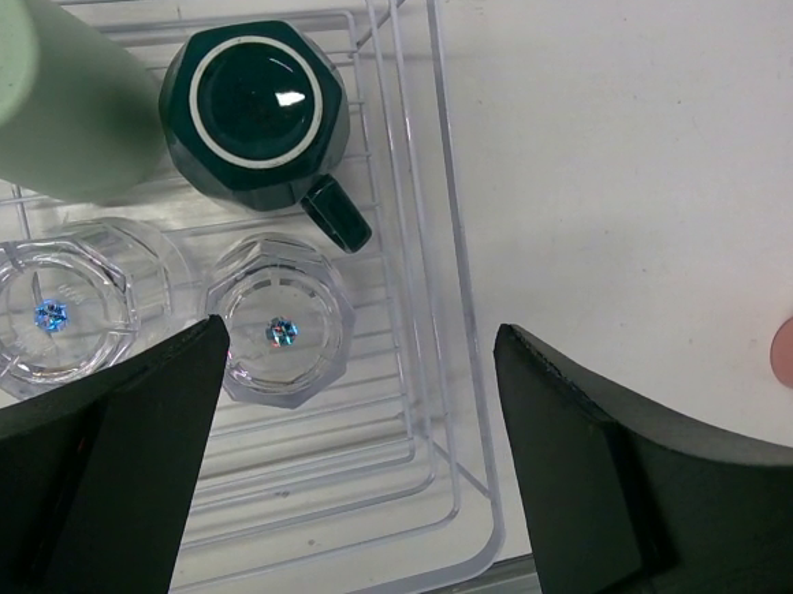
Which way should I push the pale green tumbler to get it closer to the dark teal mug: right or left, from the camera's view? Answer: right
If the dark teal mug should be pushed toward the pale green tumbler, do the fingers go on its left or right side in the camera image? Answer: right
